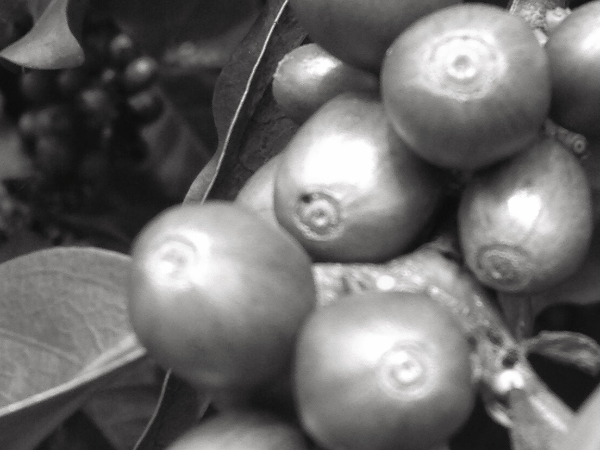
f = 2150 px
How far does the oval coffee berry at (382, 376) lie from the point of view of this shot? 15 cm, roughly.
